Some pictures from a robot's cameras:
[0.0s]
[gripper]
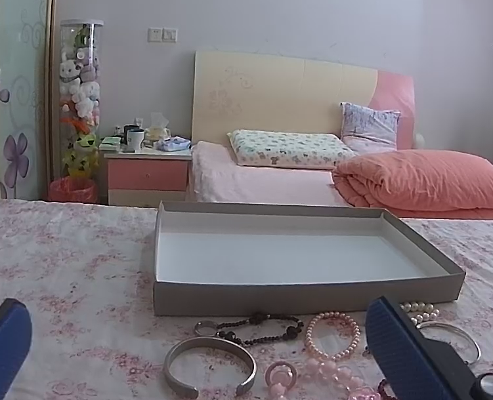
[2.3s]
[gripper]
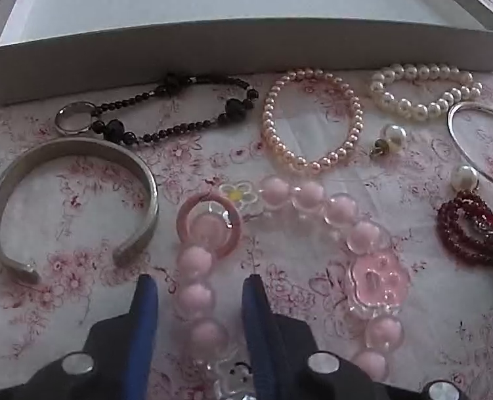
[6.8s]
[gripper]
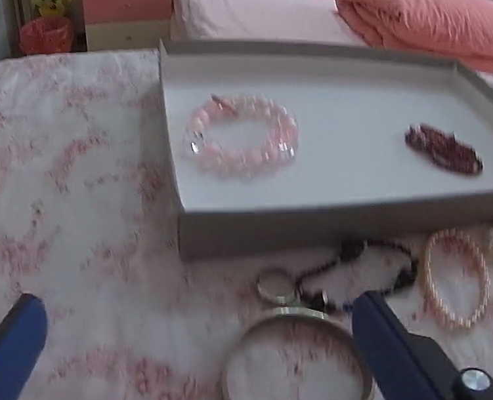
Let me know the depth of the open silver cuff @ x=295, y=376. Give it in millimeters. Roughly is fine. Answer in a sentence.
That's 160 millimeters.
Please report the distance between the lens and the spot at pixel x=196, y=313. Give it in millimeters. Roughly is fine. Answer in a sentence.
The spot at pixel x=196, y=313 sits about 177 millimeters away.
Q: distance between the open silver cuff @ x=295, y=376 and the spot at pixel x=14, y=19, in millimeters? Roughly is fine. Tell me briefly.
~2267 millimeters
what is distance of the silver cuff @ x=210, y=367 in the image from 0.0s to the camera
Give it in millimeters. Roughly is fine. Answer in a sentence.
It's roughly 282 millimeters from the lens.
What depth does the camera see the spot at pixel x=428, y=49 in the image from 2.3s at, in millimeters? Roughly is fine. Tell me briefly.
Estimated at 208 millimeters.
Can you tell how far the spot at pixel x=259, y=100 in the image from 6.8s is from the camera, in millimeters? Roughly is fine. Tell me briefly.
300 millimeters from the camera.
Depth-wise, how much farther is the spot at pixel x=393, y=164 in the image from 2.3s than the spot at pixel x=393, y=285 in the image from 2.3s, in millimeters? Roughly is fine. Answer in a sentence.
I'd say 41 millimeters.
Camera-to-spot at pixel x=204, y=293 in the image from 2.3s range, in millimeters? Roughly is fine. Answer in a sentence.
I'd say 120 millimeters.
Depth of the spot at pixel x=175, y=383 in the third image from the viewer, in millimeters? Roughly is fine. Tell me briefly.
Depth: 152 millimeters.
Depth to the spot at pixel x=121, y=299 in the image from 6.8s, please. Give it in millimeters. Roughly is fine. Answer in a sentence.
Its depth is about 178 millimeters.
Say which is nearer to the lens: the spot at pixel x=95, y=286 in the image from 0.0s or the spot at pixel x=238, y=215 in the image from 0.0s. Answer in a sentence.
The spot at pixel x=95, y=286 in the image from 0.0s is in front.
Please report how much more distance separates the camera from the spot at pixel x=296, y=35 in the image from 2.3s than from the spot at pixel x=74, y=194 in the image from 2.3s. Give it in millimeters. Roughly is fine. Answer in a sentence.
The spot at pixel x=296, y=35 in the image from 2.3s is 36 millimeters farther back.
